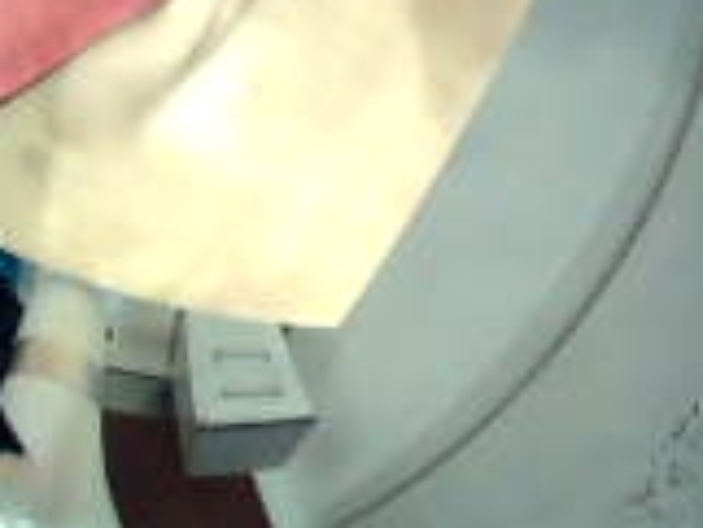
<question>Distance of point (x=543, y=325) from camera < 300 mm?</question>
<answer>Nope.</answer>
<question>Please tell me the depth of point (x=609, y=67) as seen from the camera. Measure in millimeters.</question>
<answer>527 mm.</answer>
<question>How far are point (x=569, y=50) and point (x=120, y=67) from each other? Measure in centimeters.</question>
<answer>91.2 cm.</answer>
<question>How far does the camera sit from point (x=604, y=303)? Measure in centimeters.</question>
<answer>59.1 cm.</answer>
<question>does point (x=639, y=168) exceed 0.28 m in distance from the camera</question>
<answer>Yep.</answer>
